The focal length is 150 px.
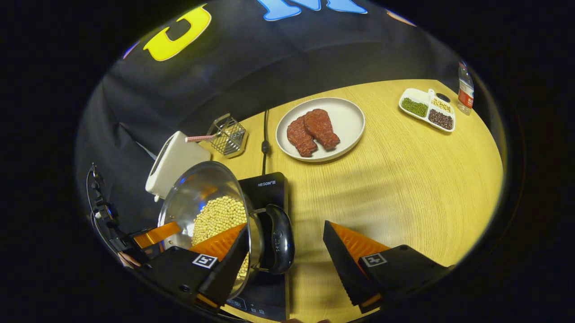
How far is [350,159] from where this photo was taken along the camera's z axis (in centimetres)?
24.6

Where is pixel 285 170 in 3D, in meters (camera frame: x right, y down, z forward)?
(-0.007, 0.013, 0.290)

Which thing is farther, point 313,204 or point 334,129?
point 334,129

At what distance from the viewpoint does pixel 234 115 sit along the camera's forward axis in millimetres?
499

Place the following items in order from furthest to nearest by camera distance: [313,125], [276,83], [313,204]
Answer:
[276,83]
[313,125]
[313,204]

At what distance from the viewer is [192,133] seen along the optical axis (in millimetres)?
504

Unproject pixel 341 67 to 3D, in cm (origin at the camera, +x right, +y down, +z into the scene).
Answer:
(16.6, -34.6, 33.2)

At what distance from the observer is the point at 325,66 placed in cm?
33.5

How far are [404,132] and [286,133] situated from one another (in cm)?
26.7

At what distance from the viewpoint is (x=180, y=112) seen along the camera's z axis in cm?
42.1

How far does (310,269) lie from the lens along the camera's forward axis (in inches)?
6.45

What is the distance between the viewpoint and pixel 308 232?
0.667ft

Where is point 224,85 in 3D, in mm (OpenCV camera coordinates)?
(-218, -310, 386)

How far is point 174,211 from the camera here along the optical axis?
0.723ft

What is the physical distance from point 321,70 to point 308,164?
0.347 metres

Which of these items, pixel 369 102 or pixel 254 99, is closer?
pixel 369 102

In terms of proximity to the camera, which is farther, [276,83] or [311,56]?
[276,83]

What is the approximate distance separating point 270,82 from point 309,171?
1.159 feet

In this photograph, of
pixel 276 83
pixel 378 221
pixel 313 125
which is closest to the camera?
pixel 378 221

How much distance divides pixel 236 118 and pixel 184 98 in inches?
9.59

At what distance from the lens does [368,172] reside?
0.218 m

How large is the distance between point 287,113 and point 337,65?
0.255 metres

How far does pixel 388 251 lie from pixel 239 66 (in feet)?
1.793
